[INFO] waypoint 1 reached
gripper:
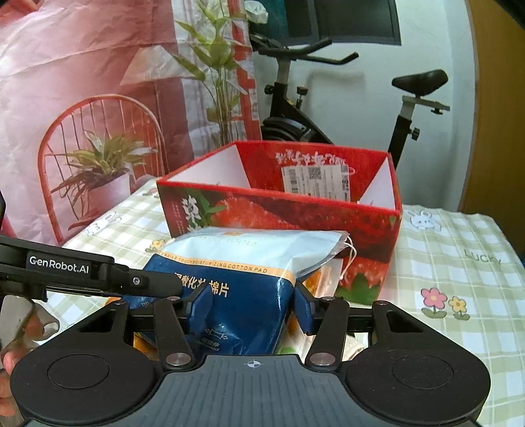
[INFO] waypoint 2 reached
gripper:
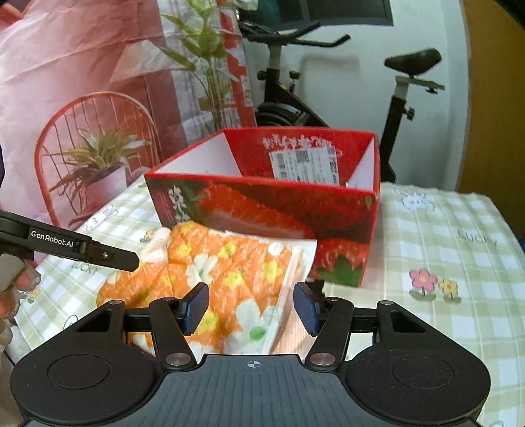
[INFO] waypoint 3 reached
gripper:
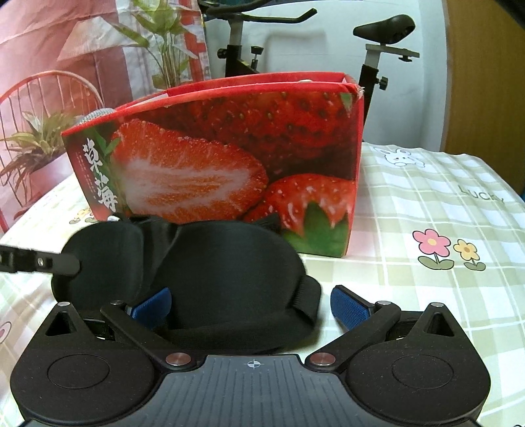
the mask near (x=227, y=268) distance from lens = 5.6in
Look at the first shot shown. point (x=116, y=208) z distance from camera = 22.6in
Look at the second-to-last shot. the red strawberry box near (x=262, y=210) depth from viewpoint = 10.4in
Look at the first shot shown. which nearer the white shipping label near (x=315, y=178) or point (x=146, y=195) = the white shipping label near (x=315, y=178)
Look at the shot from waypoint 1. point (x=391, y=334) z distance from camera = 2.5in
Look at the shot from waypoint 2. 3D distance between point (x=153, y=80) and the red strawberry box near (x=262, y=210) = 26.4in
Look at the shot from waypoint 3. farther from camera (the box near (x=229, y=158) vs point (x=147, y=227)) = point (x=147, y=227)
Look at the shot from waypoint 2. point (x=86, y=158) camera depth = 21.6in
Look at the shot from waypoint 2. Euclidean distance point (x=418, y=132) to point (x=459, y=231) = 37.0in
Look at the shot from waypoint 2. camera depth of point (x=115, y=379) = 1.7in
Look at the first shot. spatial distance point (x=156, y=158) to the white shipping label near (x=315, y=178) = 20.6in
